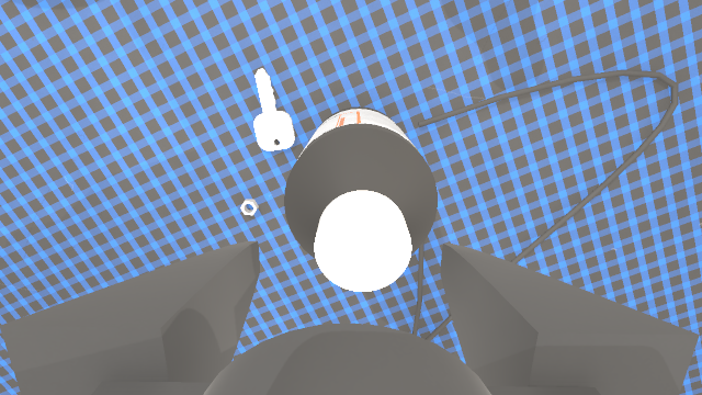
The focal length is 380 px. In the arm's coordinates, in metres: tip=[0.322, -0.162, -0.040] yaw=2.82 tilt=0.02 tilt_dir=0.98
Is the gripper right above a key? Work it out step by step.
Key: pixel (271, 119)
Going straight down, the gripper lands at: (351, 226)
Offset right in the image ≈ -0.050 m
Offset up in the image ≈ 0.039 m
Image right, in the arm's axes = (cos(yaw), sin(yaw)) = (cos(2.82), sin(2.82)) = (-0.949, 0.316)
Image up, in the arm's axes = (-sin(yaw), cos(yaw)) = (-0.316, -0.949)
Move = offset right · image right + offset up · image up = -0.050 · (-0.949, 0.316) + 0.039 · (-0.316, -0.949) = (0.035, -0.053) m
Target = tip + move = (0.322, -0.162) + (0.035, -0.053) = (0.357, -0.215) m
Length of the move = √(0.035² + (-0.053)²) = 0.064 m
Lined up (within 0.02 m)? 0.064 ≥ 0.02, so no
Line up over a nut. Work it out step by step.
Nut: pixel (248, 211)
Going straight down, the gripper lands at: (351, 226)
Offset right in the image ≈ -0.069 m
Offset up in the image ≈ -0.022 m (measured in the arm's xy plane; from this camera angle, the point appears above the landing spot)
Image right, in the arm's axes = (cos(yaw), sin(yaw)) = (cos(2.82), sin(2.82)) = (-0.949, 0.316)
Image up, in the arm's axes = (-sin(yaw), cos(yaw)) = (-0.316, -0.949)
Move = offset right · image right + offset up · image up = -0.069 · (-0.949, 0.316) + (-0.022) · (-0.316, -0.949) = (0.072, -0.001) m
Target = tip + move = (0.322, -0.162) + (0.072, -0.001) = (0.394, -0.163) m
Length of the move = √(0.072² + (-0.001)²) = 0.072 m
Lined up before moving (within 0.02 m)? 0.072 ≥ 0.02, so no
